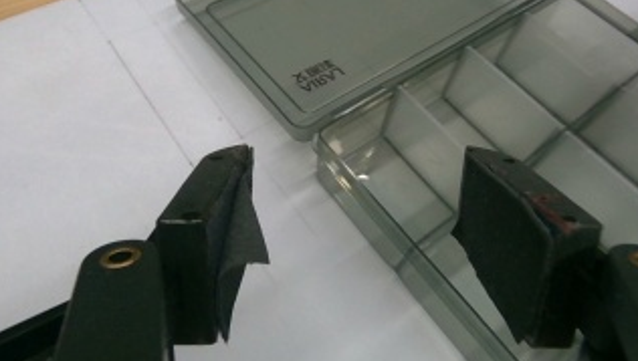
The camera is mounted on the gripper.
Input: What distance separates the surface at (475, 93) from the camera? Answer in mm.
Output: 236 millimeters
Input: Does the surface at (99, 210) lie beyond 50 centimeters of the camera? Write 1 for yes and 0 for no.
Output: 0
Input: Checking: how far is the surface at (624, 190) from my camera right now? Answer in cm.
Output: 19.4 centimeters
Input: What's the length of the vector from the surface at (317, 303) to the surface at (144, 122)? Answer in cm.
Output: 13.3 centimeters
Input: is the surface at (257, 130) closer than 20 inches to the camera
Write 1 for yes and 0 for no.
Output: 1
